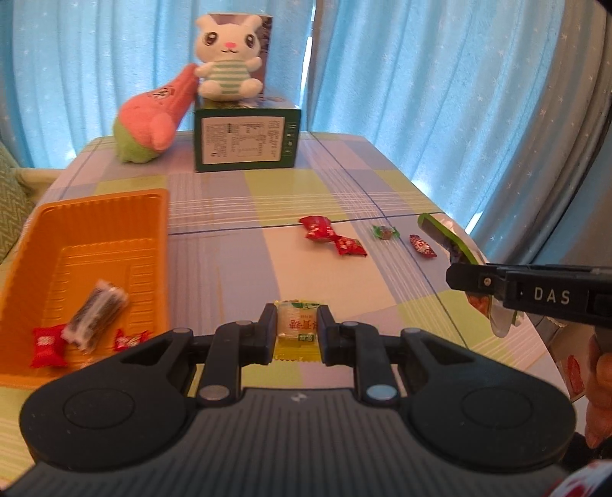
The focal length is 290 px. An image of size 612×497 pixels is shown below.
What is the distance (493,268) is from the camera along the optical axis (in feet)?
0.493

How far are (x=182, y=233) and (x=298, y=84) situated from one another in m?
0.554

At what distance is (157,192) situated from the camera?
35.2 centimetres

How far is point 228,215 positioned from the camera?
0.438 m

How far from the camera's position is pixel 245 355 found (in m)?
0.091

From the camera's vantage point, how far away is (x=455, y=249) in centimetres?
18.7

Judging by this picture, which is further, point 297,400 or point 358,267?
point 358,267

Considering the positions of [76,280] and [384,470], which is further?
[76,280]

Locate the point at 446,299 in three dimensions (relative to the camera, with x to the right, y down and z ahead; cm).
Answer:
(21.6, 8.5, 37.2)

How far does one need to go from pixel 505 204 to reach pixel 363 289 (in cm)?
111.5

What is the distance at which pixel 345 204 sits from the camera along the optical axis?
0.513 meters

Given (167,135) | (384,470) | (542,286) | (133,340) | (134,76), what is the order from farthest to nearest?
(134,76)
(167,135)
(133,340)
(542,286)
(384,470)

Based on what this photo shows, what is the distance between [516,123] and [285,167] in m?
0.850

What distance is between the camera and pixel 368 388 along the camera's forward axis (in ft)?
0.201

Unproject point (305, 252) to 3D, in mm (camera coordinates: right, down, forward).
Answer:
(9, 15, 406)

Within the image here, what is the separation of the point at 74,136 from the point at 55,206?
852mm

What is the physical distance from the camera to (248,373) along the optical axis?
262mm

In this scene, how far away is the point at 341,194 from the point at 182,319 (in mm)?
367

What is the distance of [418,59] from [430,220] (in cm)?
78.0

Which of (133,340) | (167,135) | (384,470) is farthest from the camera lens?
(167,135)

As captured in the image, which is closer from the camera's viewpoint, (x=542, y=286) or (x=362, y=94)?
(x=542, y=286)

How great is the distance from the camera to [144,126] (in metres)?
0.470

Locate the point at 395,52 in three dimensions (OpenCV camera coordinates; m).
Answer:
(0.283, -0.555, 0.670)
